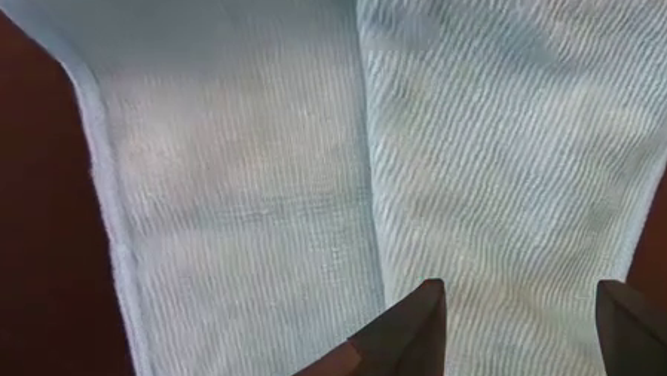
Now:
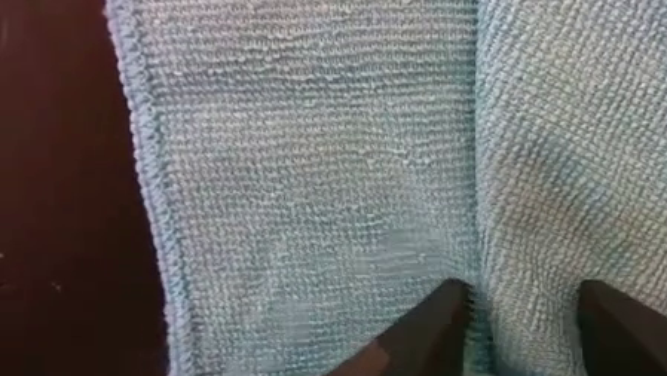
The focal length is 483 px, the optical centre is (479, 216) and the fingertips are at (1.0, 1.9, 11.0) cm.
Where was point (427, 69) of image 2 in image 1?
[336, 200]
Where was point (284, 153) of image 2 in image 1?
[231, 266]
